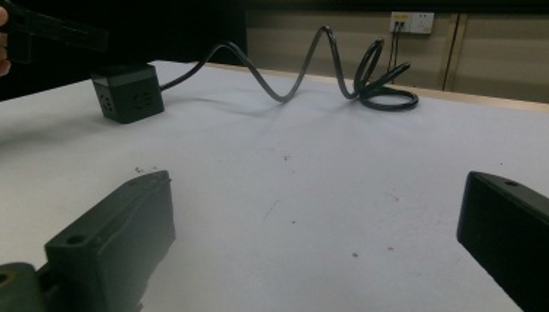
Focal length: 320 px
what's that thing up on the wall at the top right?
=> a white wall socket
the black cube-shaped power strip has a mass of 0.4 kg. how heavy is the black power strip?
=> it has a mass of 0.4 kg.
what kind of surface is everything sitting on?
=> it's a flat, whitish tabletop with a few small marks on it.
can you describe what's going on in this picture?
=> two dark gripper fingers reach in over a pale table that's mostly empty. toward the back there's a black cube-shaped power strip with a twisty black cable, and a wall with a socket behind it. part of a hand holding something dark shows at the upper left edge.
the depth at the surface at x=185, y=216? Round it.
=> 22 cm
